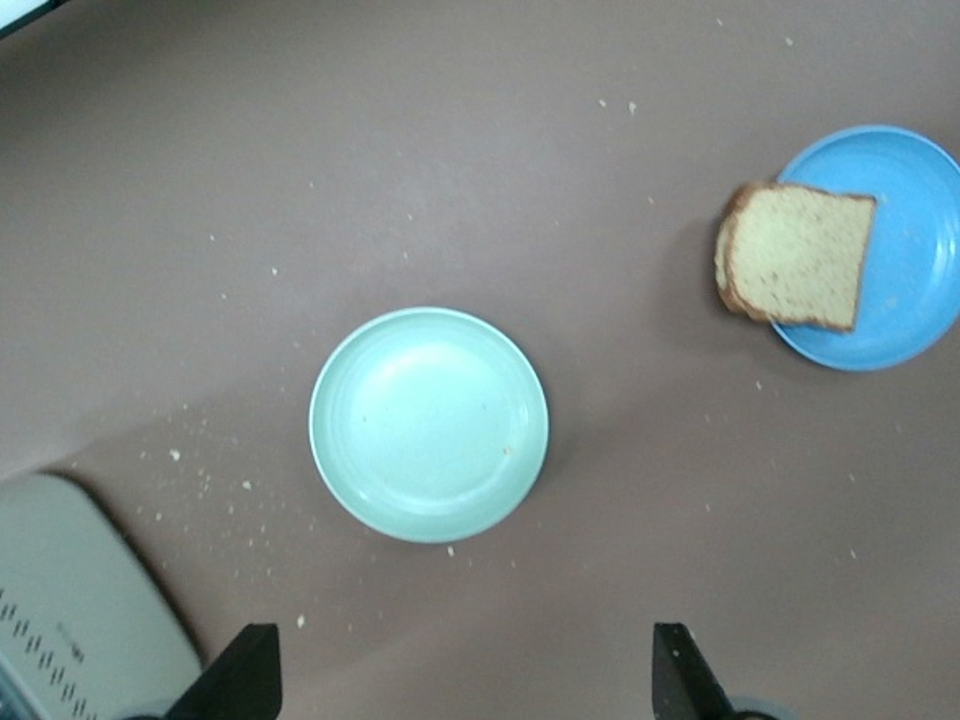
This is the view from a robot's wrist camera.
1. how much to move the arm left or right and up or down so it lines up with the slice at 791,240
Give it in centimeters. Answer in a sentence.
You'd go 23.3 cm right and 15.7 cm up.
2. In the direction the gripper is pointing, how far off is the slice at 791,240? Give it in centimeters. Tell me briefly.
34.9 cm or so.
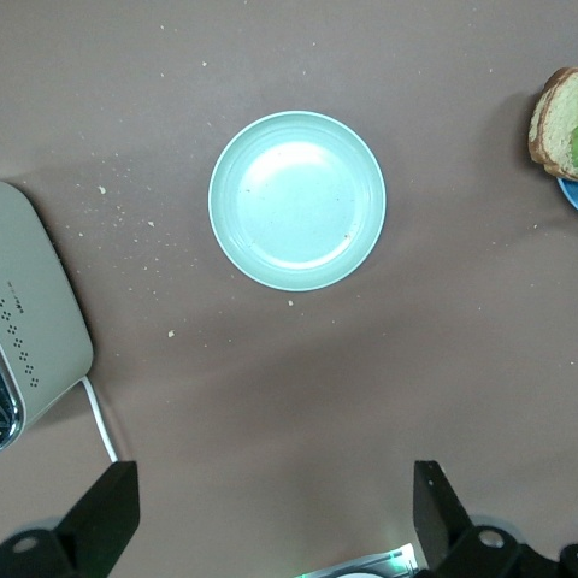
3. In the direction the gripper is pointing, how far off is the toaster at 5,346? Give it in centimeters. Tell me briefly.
23.4 cm or so.
